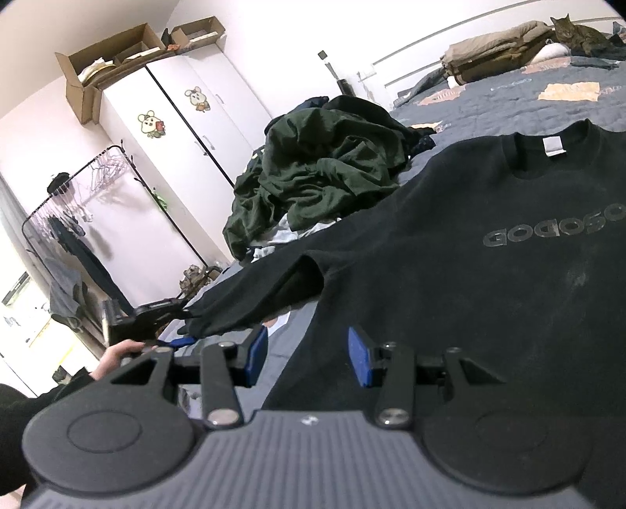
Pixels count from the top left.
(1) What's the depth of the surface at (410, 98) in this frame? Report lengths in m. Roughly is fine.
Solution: 1.4 m
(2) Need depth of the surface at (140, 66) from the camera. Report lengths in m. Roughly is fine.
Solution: 1.6 m
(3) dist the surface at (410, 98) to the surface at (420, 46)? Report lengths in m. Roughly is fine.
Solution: 0.4 m
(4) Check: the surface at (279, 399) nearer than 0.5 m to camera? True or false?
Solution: true
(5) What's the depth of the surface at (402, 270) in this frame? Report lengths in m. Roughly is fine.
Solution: 0.3 m
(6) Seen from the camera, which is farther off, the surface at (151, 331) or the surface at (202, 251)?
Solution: the surface at (202, 251)
